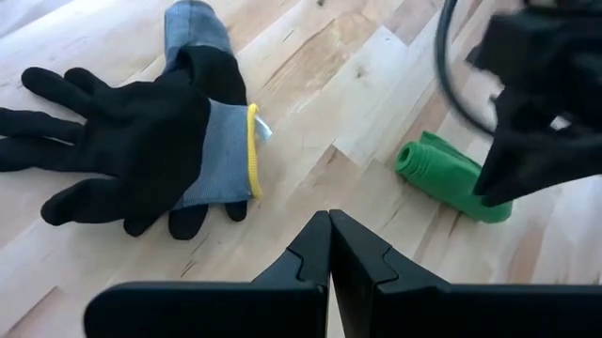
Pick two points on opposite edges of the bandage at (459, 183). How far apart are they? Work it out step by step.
Real span ≈ 13.2 cm
Edges: (404, 146), (509, 216)
Span in the image = √((509 - 404)² + (216 - 146)²) = 126 px
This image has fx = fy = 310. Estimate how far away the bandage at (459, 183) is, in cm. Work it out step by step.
Distance = focal length × real span / span in the image = 310 × 13.2 / 126 = 32.5 cm
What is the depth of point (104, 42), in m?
0.267
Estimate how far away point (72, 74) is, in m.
0.235
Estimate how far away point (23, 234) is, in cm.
21.1
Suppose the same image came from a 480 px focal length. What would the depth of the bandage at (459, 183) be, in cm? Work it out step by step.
Distance = focal length × real span / span in the image = 480 × 13.2 / 126 = 50.3 cm
